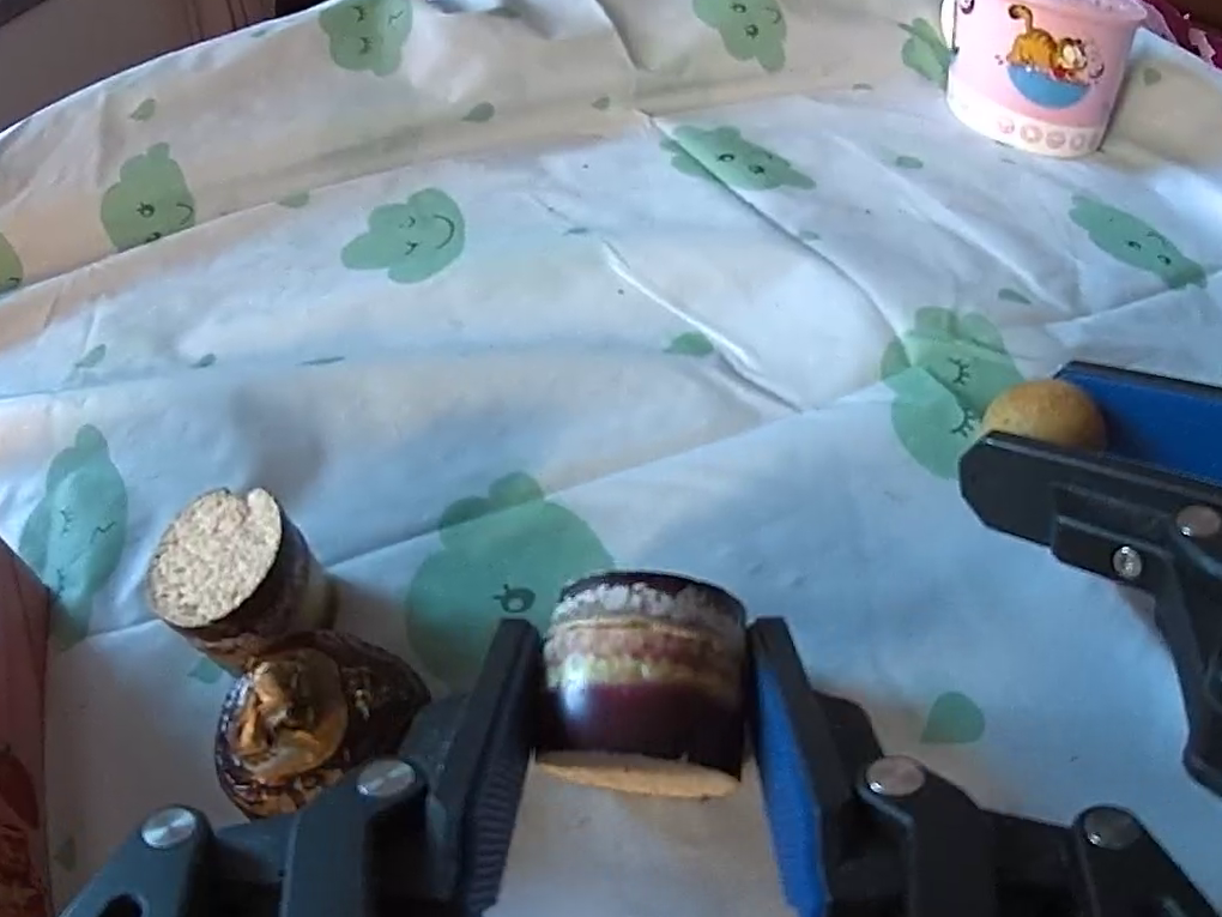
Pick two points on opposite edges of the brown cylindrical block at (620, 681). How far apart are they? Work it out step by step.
Real size ≈ 3.0 cm
Opposite edges: (545, 676), (744, 691)
Size in the image = √((744 − 545)² + (691 − 676)²) = 200 px
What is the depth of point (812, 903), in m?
0.066
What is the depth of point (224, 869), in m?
0.064
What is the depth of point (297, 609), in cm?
12.4
